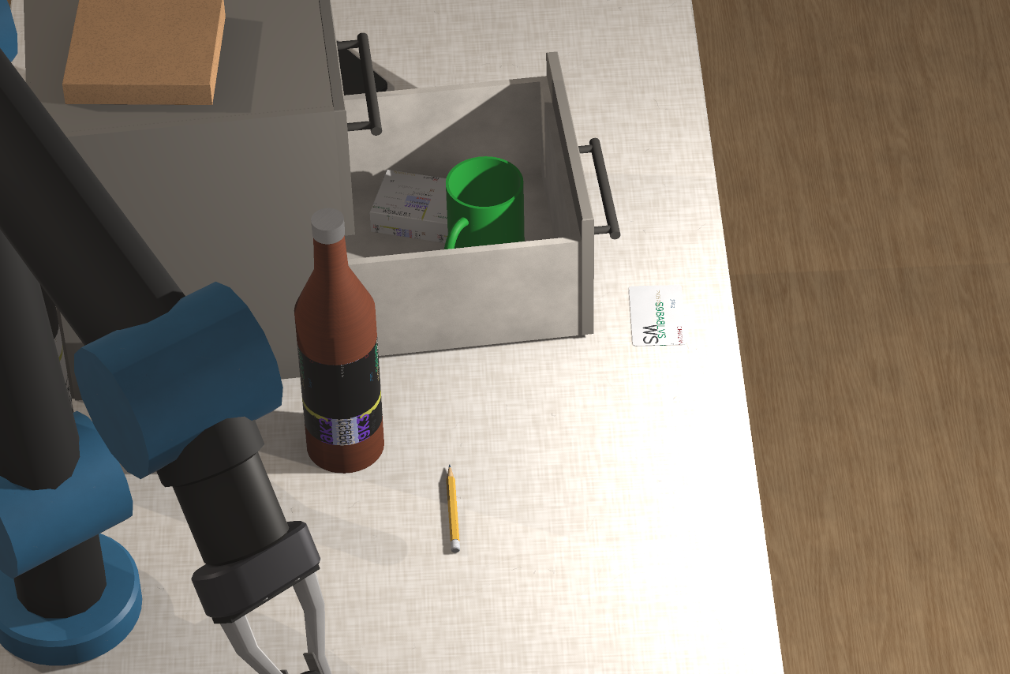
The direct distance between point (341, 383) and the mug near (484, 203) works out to 0.35m.
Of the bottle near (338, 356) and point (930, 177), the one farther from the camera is point (930, 177).
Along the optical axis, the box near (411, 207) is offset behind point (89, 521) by 0.46m.
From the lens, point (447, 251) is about 3.03m away.
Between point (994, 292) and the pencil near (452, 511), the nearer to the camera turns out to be the pencil near (452, 511).
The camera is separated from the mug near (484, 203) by 3.18m.
